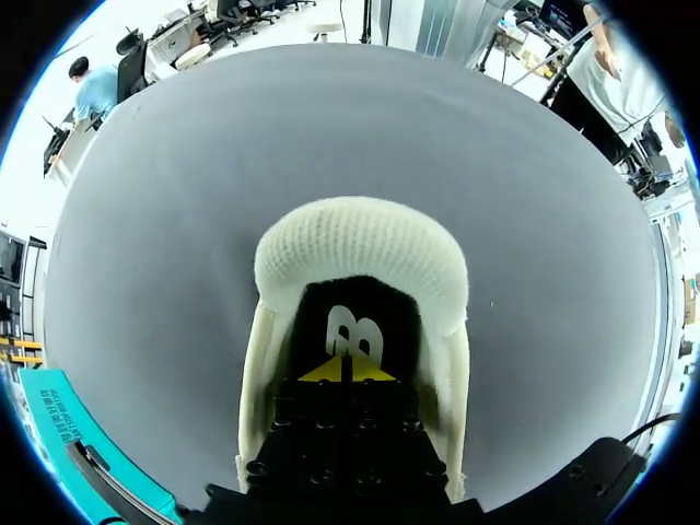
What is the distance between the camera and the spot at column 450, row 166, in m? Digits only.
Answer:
0.171
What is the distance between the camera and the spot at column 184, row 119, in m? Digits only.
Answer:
0.199
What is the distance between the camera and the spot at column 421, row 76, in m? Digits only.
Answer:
0.203
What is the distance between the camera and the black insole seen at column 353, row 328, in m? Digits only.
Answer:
0.105
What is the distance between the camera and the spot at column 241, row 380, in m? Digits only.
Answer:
0.138
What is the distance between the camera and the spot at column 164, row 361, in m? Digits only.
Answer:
0.140
